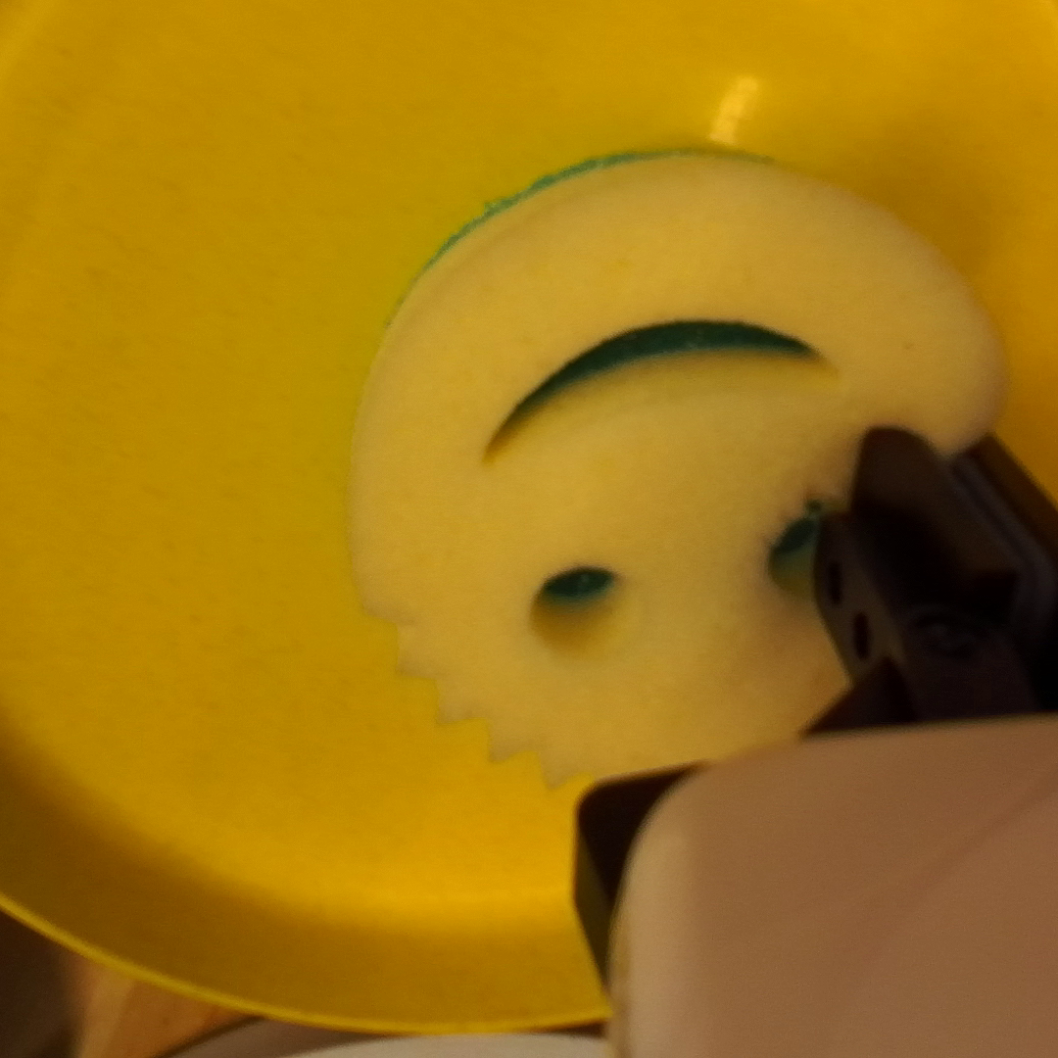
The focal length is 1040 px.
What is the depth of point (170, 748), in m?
0.206
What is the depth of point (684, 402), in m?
0.144
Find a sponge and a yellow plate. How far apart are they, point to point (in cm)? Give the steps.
Sponge: pixel (692, 442), depth ≈ 14.7 cm
Yellow plate: pixel (161, 393), depth ≈ 17.5 cm
Offset across the image ≈ 8.5 cm
Depth offset = 17.5 - 14.7 = 2.8 cm
Total distance = sqrt(offset across the image^2 + depth offset^2) = sqrt(8.5^2 + 2.8^2) = 8.9 cm
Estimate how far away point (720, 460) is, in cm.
14.8
